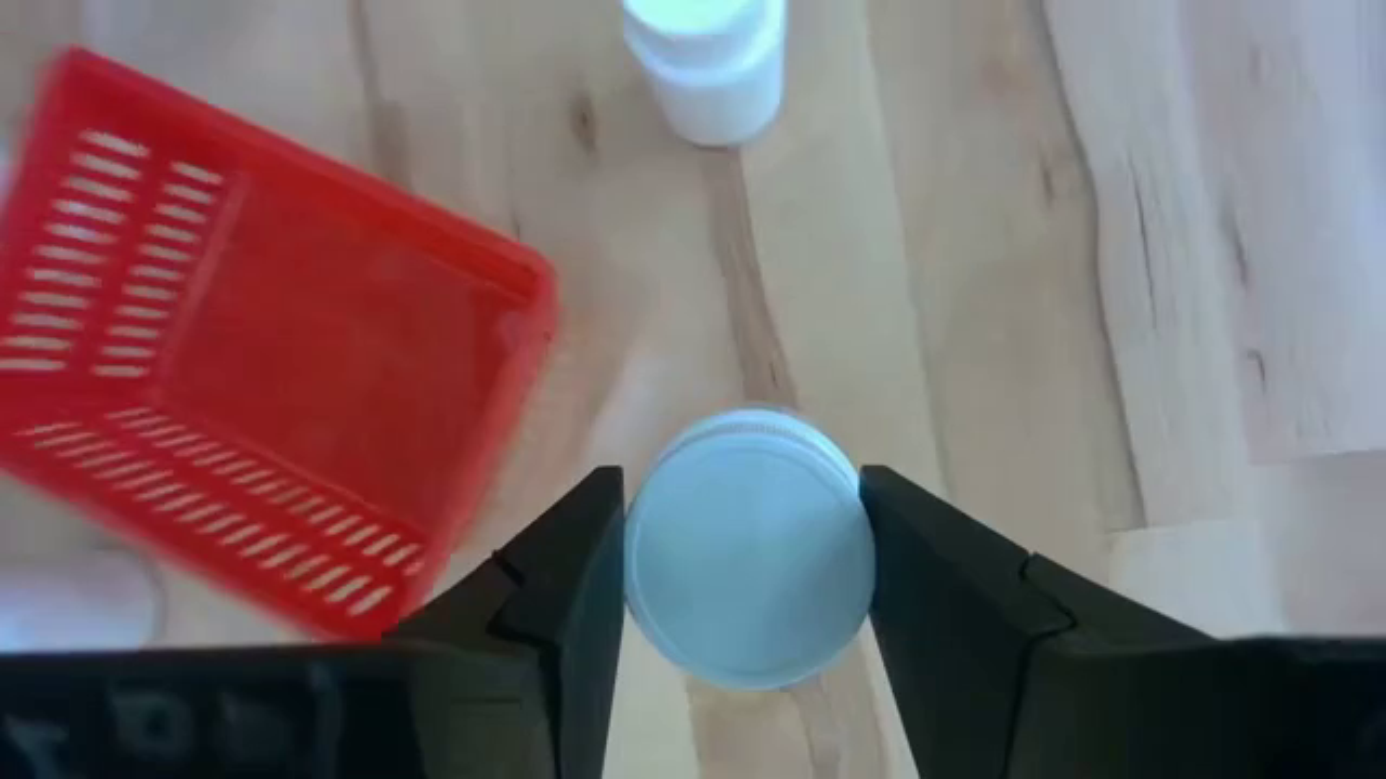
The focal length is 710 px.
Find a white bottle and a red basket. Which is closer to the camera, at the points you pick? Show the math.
White bottle: at (704, 44), depth ≈ 15.4 cm
Red basket: at (276, 334), depth ≈ 23.7 cm
Depths: 15.4 < 23.7
Closer: white bottle
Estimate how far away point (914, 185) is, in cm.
21.4
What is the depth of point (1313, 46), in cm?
20.0
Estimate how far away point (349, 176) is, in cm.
17.4
